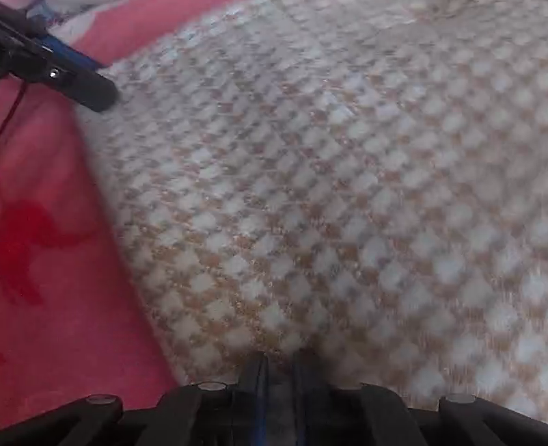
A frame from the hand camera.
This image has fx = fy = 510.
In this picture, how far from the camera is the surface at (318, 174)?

It's roughly 18 cm from the lens.

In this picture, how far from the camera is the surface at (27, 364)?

It's roughly 18 cm from the lens.

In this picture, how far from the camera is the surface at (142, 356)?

It's roughly 17 cm from the lens.

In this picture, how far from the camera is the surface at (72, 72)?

It's roughly 25 cm from the lens.

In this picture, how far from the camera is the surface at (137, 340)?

It's roughly 18 cm from the lens.

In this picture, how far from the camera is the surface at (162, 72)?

It's roughly 27 cm from the lens.

